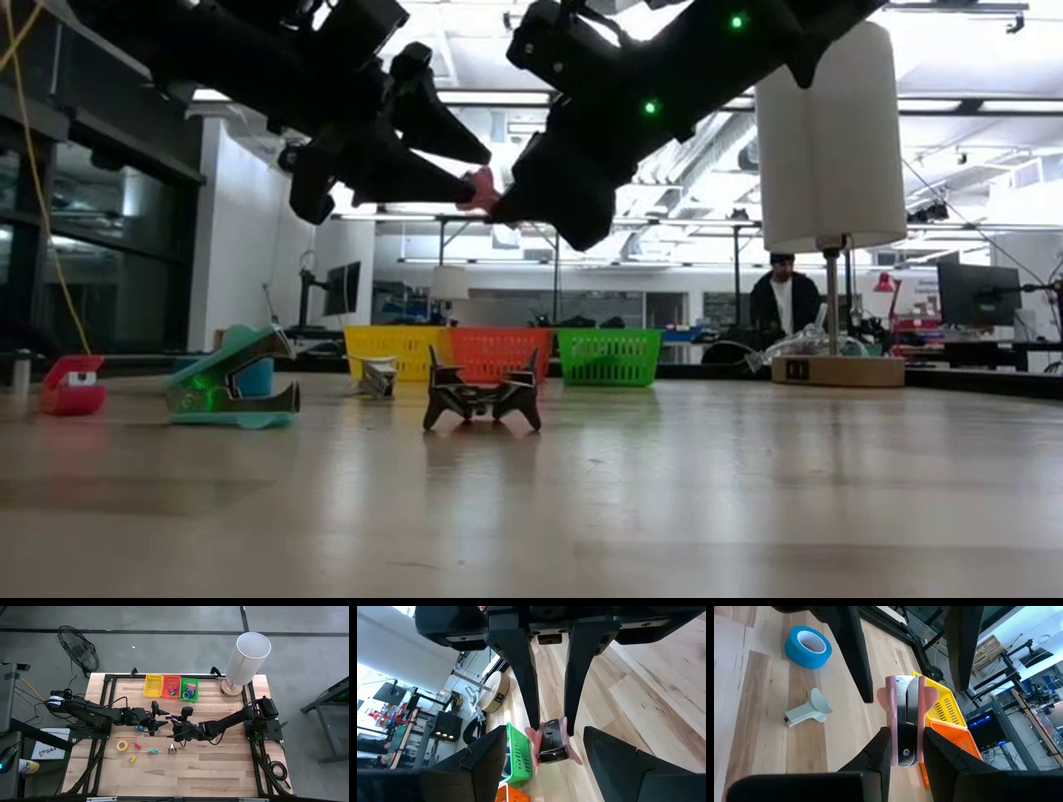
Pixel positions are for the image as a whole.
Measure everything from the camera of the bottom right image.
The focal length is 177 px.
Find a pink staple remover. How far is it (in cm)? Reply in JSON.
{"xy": [904, 717], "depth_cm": 10.0}
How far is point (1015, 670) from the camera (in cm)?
270.7
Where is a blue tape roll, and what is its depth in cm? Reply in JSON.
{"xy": [808, 646], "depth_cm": 26.2}
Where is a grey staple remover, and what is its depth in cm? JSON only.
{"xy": [808, 712], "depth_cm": 20.2}
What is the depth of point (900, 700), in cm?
9.9
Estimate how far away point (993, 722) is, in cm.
232.7
